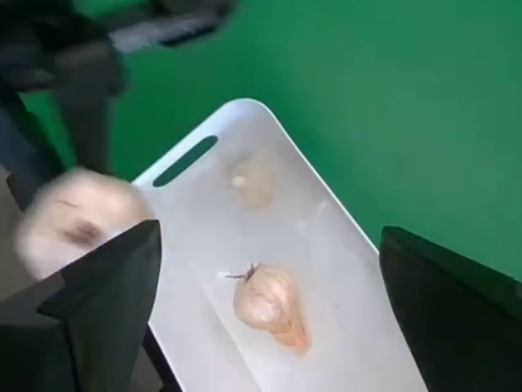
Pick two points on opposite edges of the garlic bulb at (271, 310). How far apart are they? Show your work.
Physical span: about 4.2 cm
Edges: (241, 319), (299, 303)
Span in pixels = sqrt((299 - 241)^2 + (319 - 303)^2) = 60 px
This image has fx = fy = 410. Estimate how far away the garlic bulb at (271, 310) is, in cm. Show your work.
Depth = focal length * physical span / span in pixels = 410 * 4.2 / 60 = 28.7 cm
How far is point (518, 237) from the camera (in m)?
0.255
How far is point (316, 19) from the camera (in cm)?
33.3
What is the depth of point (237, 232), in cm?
32.4
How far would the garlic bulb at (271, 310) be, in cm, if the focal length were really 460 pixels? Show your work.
Depth = focal length * physical span / span in pixels = 460 * 4.2 / 60 = 32.2 cm
